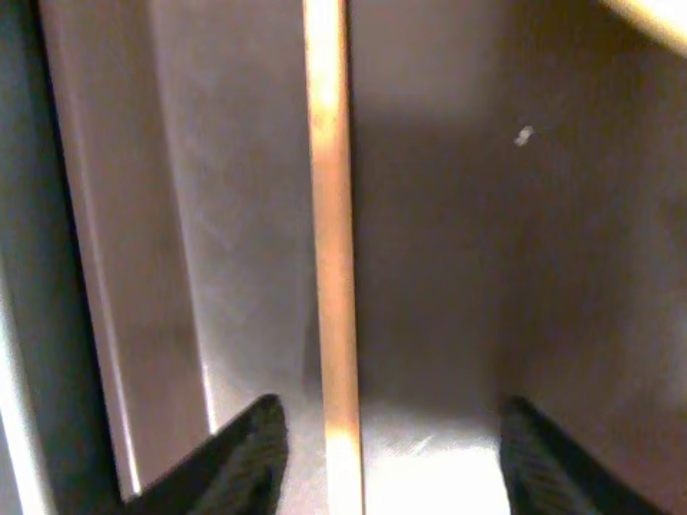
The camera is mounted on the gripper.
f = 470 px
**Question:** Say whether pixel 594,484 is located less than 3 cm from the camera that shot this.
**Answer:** no

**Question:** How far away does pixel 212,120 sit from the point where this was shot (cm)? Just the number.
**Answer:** 10.8

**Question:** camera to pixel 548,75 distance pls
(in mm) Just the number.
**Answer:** 86

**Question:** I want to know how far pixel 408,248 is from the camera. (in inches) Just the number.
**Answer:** 3.9

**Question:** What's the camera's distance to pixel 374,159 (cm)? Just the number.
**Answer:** 9.8

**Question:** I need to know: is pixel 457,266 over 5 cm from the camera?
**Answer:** yes

